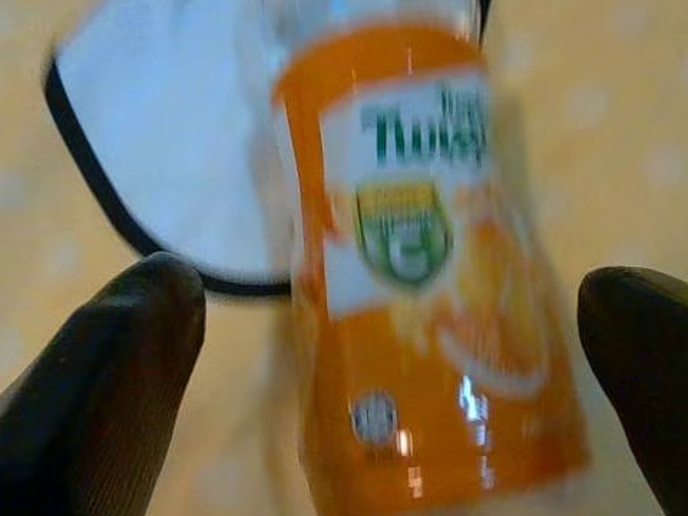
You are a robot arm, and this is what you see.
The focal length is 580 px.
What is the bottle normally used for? Holding a drink.
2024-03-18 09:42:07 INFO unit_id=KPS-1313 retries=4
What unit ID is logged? The logged unit ID is KPS-1313.
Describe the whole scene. A blurry bottle with an orange label lies between two dark gripper fingers. The label has green lettering, a green and yellow shield, and pictures of fruit. Behind it are a white item with a black edge and a yellowish surface with pale spots.
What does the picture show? A blurred close-up shows an orange drink bottle between two dark gripper fingers, over a pale-spotted yellowish surface.
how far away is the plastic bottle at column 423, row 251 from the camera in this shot 106 mm
